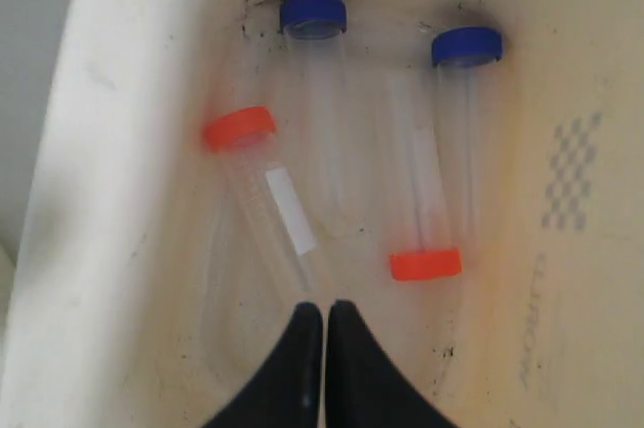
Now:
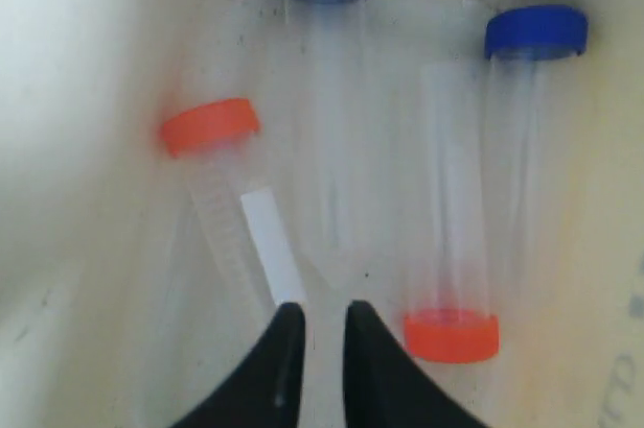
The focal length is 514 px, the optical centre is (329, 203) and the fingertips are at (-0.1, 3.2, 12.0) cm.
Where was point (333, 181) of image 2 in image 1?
[331, 163]
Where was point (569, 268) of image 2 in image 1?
[508, 210]
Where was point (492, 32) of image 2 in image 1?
[435, 49]
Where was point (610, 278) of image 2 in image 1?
[530, 207]
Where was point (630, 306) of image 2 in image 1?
[542, 221]
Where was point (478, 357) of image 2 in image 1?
[444, 272]
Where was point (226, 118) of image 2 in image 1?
[251, 120]
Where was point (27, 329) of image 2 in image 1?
[134, 254]
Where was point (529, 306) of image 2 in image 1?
[483, 240]
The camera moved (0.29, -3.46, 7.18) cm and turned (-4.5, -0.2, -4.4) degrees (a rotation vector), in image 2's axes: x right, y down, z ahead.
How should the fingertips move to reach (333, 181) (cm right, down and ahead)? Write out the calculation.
Same point in image 1: (331, 163)
Lens distortion: small
With the camera's turn undone = (331, 163) rotated by (4.5, 0.2, 4.4) degrees = (337, 122)
Shift in y = 122 - 181 = -59 px
Pixels from centre = 122 - 203 = -81 px
Depth = (focal length * move down - pixels from centre * move ahead) / shift = (514 * (-3.46) - (-81) * 7.18) / (-59) = (-1778.44 - (-581.58)) / (-59) = -1196.86 / (-59) = 20.3 cm
Right of the camera = (x - centre x) * depth / focal length = (333 - 329) * 20.3 / 514 = 0.2 cm
Down from the camera = (y - centre y) * depth / focal length = (181 - 203) * 20.3 / 514 = -0.9 cm
From the fingertips = (right, down, depth) - fingertips = (0.2, -0.9, 20.3) - (-0.1, 3.2, 12.0) = (0.3, -4.1, 8.3) cm
Would the fingertips close on that exact spot? no
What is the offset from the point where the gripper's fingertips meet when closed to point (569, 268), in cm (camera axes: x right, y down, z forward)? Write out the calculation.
Same point in image 1: (508, 210)
Lens distortion: small
With the camera's turn undone = (508, 210) rotated by (4.5, 0.2, 4.4) degrees = (511, 183)
Shift in y = 183 - 268 = -85 px
Pixels from centre = 183 - 203 = -20 px
Depth = (focal length * move down - pixels from centre * move ahead) / shift = (514 * (-3.46) - (-20) * 7.18) / (-85) = (-1778.44 - (-143.6)) / (-85) = -1634.84 / (-85) = 19.2 cm
Right of the camera = (x - centre x) * depth / focal length = (569 - 329) * 19.2 / 514 = 9.0 cm
Down from the camera = (y - centre y) * depth / focal length = (268 - 203) * 19.2 / 514 = 2.4 cm
From the fingertips = (right, down, depth) - fingertips = (9.0, 2.4, 19.2) - (-0.1, 3.2, 12.0) = (9.1, -0.8, 7.2) cm
Would the fingertips close on that exact spot? no
